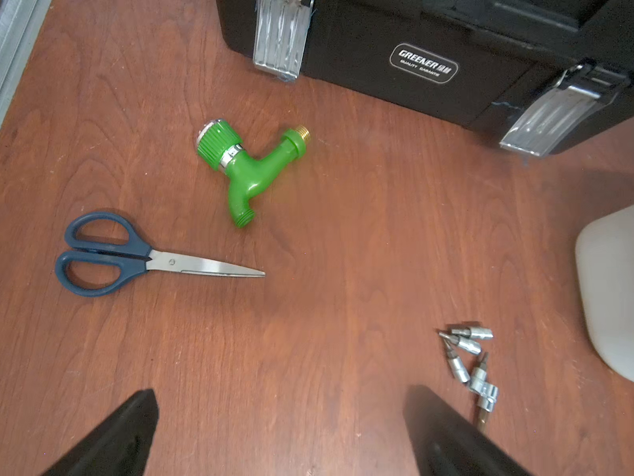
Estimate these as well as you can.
Which is nearer to bumping into the bottom border of the picture: the green tap fitting or the scissors?
the scissors
If the scissors and the green tap fitting traded places, would the green tap fitting then be on the left or right of the scissors in the photo?
left
Would a block dropped immediately to the image-right of the green tap fitting crowd the space between the green tap fitting and the scissors?
no
Moving sideways, through which edge could the black toolbox at x=472, y=62 leave the frame only after the longer trip: right or left?
left
Pulling the black toolbox at x=472, y=62 to centre it in the picture: is the trailing edge its left or right side?
right
